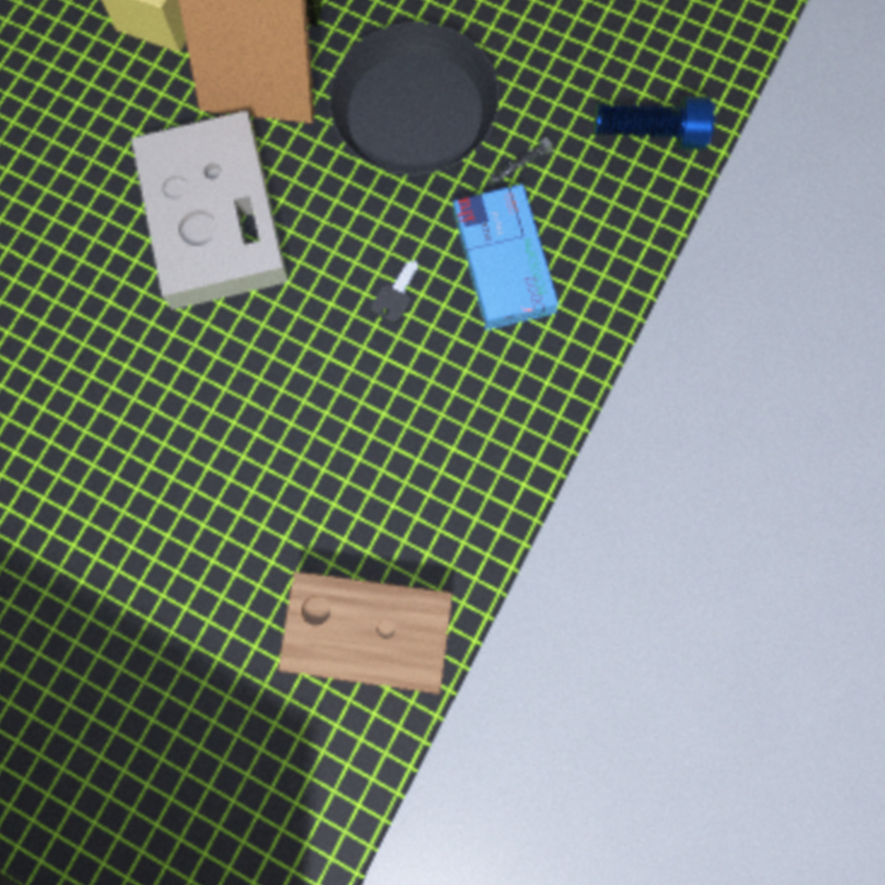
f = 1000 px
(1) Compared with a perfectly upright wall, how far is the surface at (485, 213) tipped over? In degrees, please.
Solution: 90
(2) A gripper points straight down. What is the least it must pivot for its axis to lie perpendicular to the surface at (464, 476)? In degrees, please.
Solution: 0
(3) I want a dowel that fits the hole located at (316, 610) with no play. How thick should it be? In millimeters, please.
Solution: 16
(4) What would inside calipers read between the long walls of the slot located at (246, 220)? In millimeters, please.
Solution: 10
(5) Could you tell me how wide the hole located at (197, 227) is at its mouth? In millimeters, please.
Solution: 23
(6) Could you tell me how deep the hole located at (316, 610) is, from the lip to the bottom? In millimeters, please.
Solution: 8
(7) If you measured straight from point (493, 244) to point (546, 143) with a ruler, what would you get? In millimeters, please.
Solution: 78
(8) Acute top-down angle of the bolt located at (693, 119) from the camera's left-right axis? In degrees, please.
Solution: 4
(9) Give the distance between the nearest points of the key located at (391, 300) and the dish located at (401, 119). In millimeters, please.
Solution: 51
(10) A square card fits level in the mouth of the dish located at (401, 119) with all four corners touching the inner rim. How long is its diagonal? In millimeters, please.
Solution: 103
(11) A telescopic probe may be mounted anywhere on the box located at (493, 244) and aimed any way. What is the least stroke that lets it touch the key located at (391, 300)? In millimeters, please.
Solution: 29
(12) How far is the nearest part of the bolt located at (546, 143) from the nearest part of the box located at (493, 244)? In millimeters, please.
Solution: 11
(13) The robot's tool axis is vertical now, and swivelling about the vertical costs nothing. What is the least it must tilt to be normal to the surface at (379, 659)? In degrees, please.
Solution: 0
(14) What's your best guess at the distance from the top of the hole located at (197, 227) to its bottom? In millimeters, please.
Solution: 6
